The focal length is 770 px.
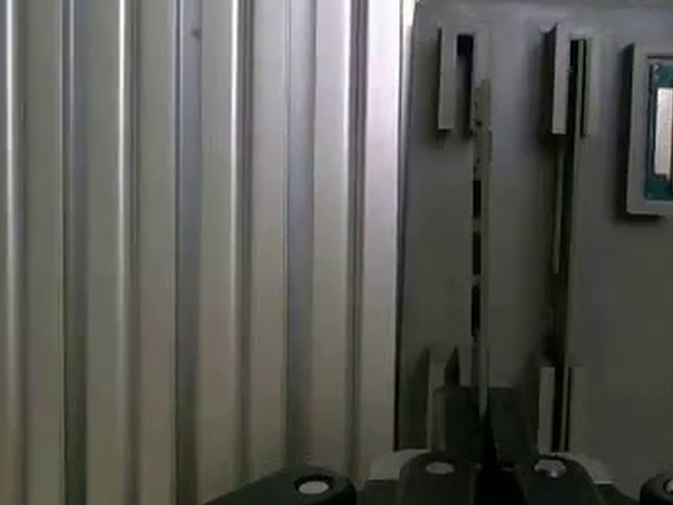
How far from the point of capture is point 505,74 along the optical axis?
0.836 ft

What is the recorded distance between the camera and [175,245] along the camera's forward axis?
27.9 cm

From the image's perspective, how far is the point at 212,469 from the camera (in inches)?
11.23

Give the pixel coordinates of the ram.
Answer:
(480, 202)

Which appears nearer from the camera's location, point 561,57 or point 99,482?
point 561,57

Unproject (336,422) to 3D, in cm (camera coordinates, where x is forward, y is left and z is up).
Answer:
(27.9, -0.1, -6.0)

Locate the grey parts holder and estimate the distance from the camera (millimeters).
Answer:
(668,335), 259 millimeters

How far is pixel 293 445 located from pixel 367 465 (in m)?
0.03

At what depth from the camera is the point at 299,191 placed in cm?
27.4

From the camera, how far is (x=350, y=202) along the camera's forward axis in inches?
10.67

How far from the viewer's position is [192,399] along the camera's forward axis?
0.28m

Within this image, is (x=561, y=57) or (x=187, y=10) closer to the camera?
(x=561, y=57)

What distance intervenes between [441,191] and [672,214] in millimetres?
81

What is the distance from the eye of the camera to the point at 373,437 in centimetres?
27.8

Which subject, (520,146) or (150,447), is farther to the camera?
(150,447)

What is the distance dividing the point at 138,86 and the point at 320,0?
7.1 centimetres

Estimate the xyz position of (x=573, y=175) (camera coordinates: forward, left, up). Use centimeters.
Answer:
(23.9, -7.6, 2.5)

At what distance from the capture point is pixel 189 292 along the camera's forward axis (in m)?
0.28

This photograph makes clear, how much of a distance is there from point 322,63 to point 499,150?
0.07 metres
